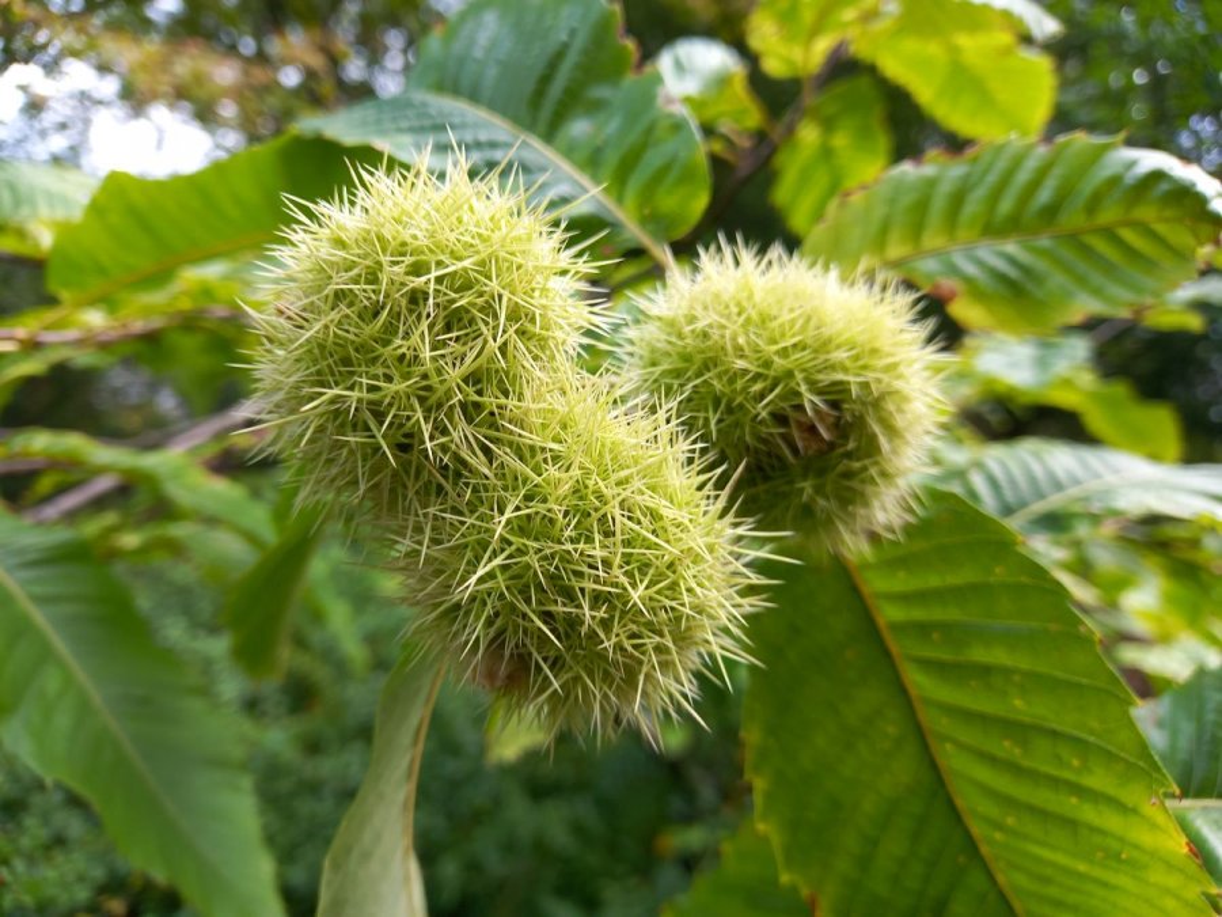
the out-of-focus green leaf at column 190, row 216 z distance from camera - 22.6 centimetres
